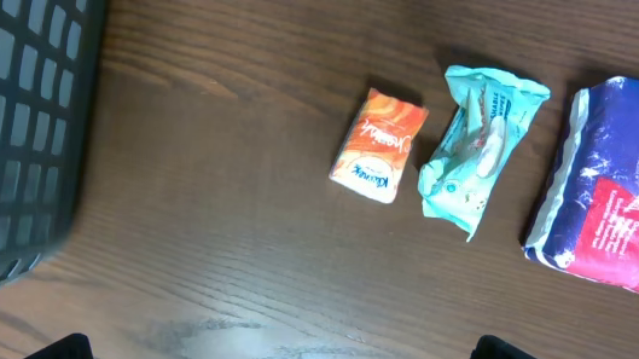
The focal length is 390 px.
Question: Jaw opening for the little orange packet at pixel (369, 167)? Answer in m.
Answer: roughly 0.046 m

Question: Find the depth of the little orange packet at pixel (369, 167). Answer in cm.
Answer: roughly 28.6 cm

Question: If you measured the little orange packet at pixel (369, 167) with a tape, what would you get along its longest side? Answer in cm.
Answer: roughly 7.2 cm

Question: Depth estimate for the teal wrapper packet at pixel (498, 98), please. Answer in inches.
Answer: roughly 10.7 in

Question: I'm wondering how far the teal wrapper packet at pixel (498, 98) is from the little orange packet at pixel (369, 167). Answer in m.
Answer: roughly 0.100 m

